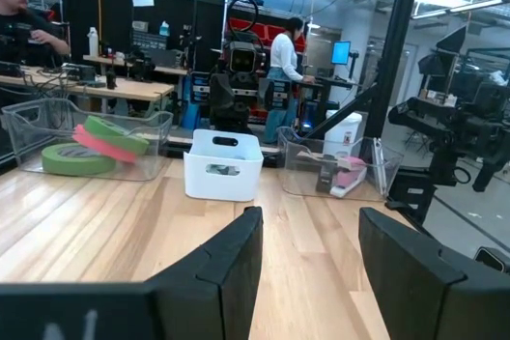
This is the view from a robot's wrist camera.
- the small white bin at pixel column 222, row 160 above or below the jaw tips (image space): above
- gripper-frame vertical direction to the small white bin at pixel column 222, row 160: down
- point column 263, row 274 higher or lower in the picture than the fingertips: lower
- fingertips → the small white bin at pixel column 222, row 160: 435mm
